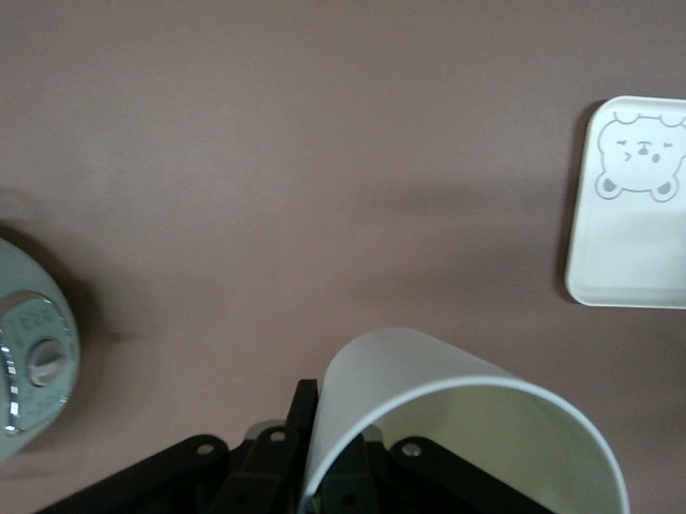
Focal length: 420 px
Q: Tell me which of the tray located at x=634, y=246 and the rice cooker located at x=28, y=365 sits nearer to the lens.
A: rice cooker
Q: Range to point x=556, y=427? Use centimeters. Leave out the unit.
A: 14.0
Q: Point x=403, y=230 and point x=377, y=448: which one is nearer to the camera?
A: point x=377, y=448
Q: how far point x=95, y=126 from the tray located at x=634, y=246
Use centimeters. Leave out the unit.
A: 57.6
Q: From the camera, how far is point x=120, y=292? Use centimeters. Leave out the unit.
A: 43.6
